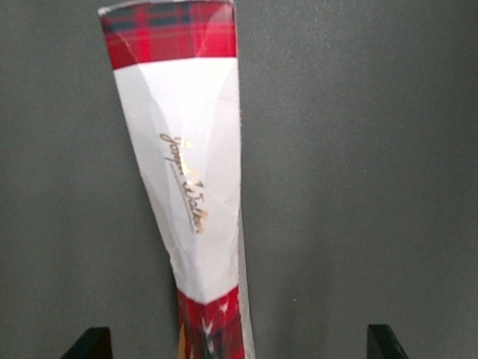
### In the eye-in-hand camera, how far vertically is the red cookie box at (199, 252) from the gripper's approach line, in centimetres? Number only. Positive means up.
+3.7

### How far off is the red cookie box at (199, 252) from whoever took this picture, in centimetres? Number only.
13.8

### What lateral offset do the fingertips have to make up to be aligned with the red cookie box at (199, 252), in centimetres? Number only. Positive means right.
-1.0

